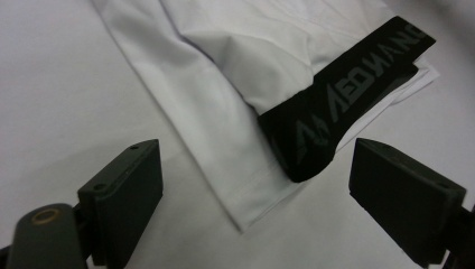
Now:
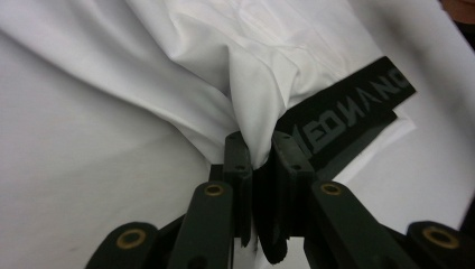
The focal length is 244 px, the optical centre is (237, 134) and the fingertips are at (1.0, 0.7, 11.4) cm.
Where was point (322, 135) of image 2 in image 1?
[353, 89]
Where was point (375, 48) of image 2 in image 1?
[387, 10]
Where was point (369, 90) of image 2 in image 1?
[389, 44]
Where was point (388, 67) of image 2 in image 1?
[403, 24]
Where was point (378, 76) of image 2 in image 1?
[395, 32]
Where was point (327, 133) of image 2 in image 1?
[358, 87]
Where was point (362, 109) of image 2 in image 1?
[387, 60]
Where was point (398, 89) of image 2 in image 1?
[417, 39]
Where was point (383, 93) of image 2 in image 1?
[403, 45]
